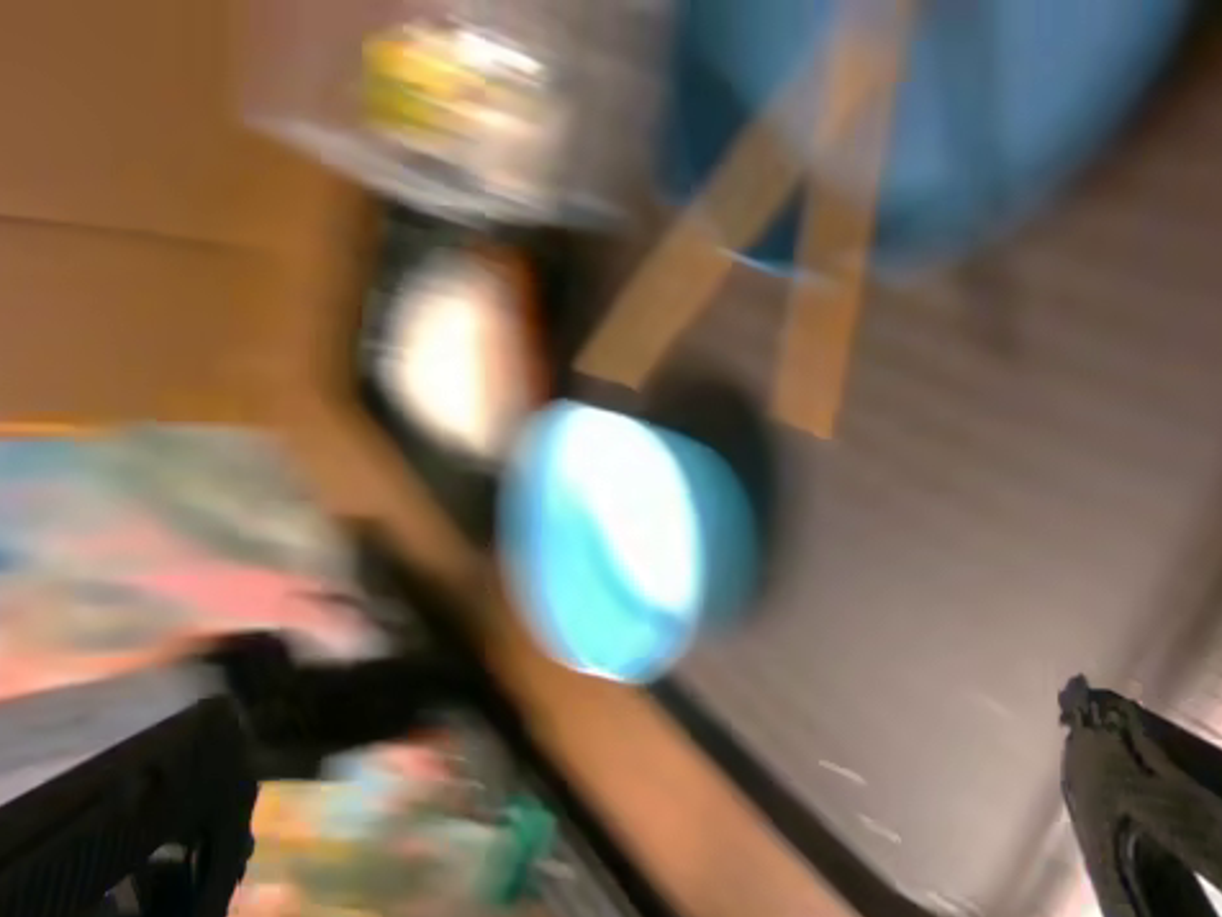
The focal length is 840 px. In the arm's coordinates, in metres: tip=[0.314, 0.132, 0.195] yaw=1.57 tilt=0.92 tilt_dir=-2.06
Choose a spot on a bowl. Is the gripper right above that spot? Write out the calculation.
Bowl: at (625, 540)
Where the gripper would land: (1205, 566)
Error right in the image ≈ -0.259 m
Error up in the image ≈ -0.023 m, after correcting for the viewing angle (in raw pixels, the point is above the landing spot)
Image right, in the arm's axes = (cos(yaw), sin(yaw)) = (cos(1.57), sin(1.57)) = (0.001, 1.000)
Image up, in the arm's axes = (-sin(yaw), cos(yaw)) = (-1.000, 0.001)
Move = error right × image right + error up × image up = -0.259 × (0.001, 1.000) + (-0.023) × (-1.000, 0.001) = (0.023, -0.259) m
New position = tip + move = (0.314, 0.132) + (0.023, -0.259) = (0.337, -0.127) m
Distance to move = √(0.023² + (-0.259)²) = 0.260 m
Lined up (within 0.02 m)? 0.260 ≥ 0.02, so no
